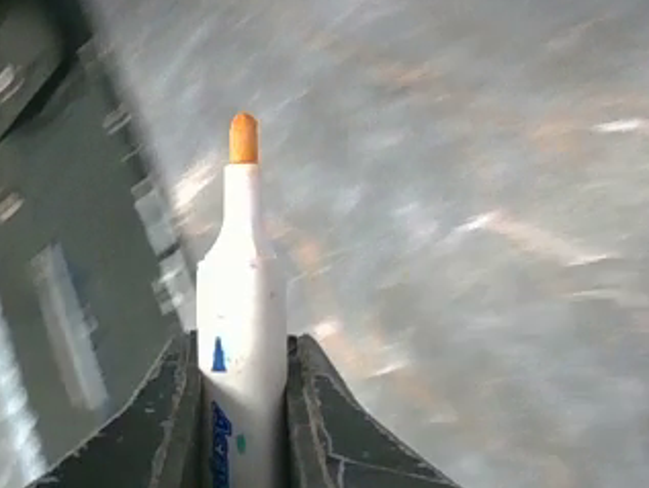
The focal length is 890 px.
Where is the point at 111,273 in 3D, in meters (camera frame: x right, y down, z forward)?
(-0.084, 0.012, 0.343)

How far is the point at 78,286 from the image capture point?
35.4 cm

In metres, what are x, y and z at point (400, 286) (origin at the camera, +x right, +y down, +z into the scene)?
(0.021, 0.012, 0.259)

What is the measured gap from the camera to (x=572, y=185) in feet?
0.75

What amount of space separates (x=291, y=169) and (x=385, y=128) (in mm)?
38

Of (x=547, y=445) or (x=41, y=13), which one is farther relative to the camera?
(x=41, y=13)

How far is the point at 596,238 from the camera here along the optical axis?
0.732ft

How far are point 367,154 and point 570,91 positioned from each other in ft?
0.21

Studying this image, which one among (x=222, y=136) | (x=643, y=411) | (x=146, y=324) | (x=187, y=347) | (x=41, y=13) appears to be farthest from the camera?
(x=41, y=13)

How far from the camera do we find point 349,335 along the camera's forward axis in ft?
0.89

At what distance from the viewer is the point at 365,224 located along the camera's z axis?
0.27m

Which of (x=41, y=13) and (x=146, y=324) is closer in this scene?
(x=146, y=324)

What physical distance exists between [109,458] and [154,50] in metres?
0.26

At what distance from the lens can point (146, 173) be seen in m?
0.33

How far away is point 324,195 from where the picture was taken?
27.8cm

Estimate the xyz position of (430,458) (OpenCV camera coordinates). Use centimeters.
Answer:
(2.9, 6.0, 25.1)

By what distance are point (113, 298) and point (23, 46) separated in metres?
0.12

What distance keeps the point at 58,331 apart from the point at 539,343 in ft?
0.69

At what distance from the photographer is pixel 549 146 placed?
0.759ft

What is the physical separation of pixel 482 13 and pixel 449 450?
120 millimetres

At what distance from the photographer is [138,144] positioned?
0.34 m

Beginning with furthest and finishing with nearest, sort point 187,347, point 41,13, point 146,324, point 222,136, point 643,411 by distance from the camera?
point 41,13
point 146,324
point 222,136
point 643,411
point 187,347

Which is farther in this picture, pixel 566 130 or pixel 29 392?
pixel 29 392
